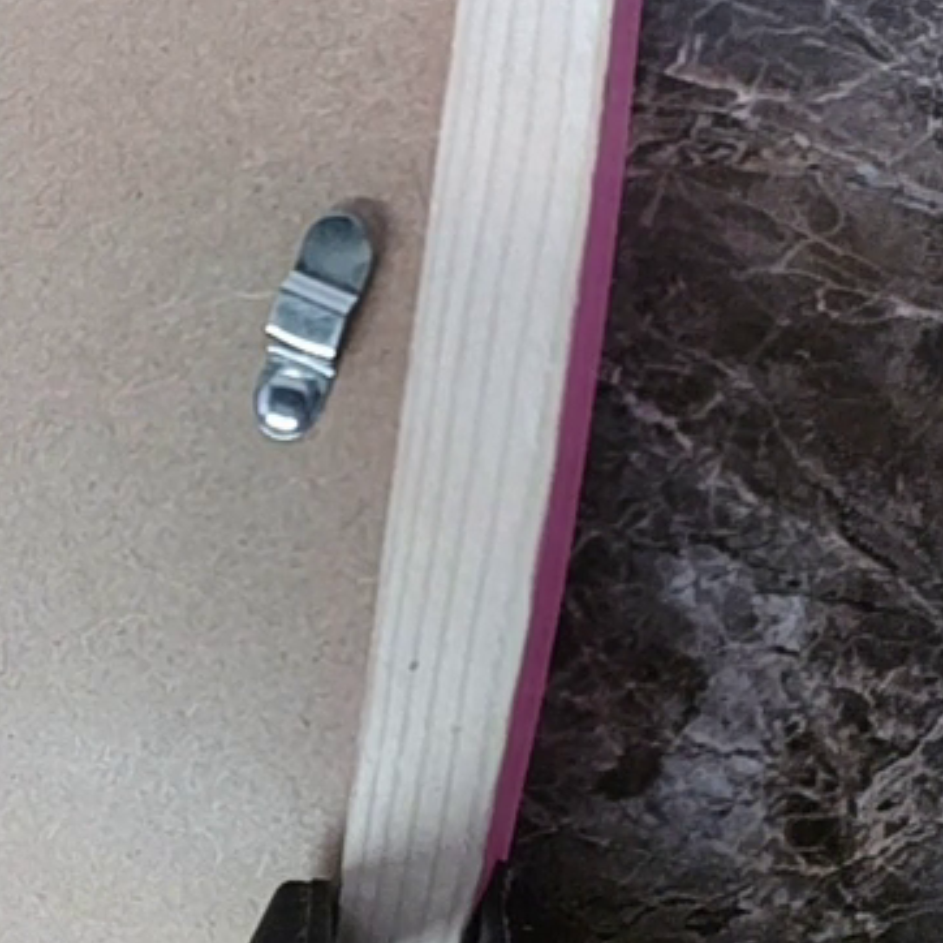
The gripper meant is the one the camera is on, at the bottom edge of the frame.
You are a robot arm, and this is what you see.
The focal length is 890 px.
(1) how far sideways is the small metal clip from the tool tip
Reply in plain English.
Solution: 0.4 inches left or so.
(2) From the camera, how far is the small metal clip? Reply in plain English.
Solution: 3.6 inches or so.
